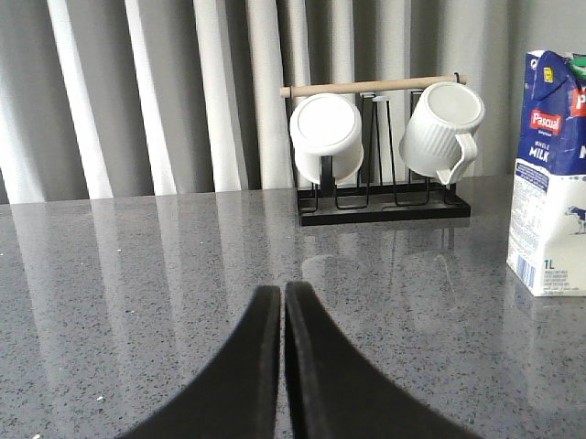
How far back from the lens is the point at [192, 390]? I'd say 69 millimetres.
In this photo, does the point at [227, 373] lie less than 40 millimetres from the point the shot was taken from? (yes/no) no
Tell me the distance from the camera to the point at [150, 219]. It's 668 millimetres away.
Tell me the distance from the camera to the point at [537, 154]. Looks like 395 millimetres.
